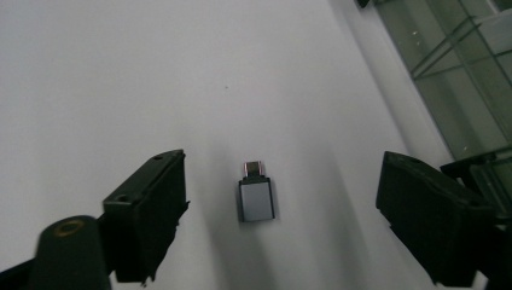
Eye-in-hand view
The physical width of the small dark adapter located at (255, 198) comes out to 0.013 metres.
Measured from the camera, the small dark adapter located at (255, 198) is 0.115 metres away.
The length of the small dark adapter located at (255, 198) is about 0.026 metres.
